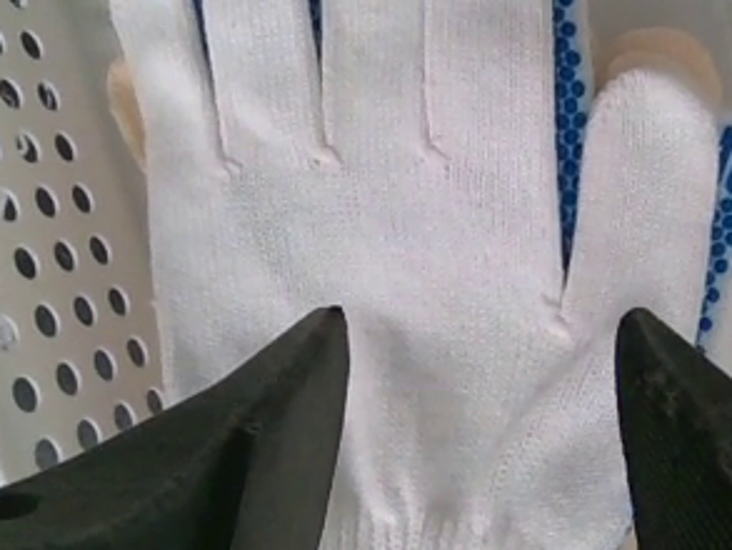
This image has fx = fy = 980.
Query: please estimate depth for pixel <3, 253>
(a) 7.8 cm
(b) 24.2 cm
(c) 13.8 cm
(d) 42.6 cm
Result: (b)
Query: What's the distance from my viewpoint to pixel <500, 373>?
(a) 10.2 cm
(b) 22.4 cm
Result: (b)
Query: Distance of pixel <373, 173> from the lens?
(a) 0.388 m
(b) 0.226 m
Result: (b)
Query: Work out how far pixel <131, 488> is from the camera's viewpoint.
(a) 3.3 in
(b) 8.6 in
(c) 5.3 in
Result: (a)
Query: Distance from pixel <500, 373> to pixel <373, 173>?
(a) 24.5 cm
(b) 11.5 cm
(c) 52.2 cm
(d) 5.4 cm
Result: (d)
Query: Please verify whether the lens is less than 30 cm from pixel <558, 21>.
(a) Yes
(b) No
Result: (a)
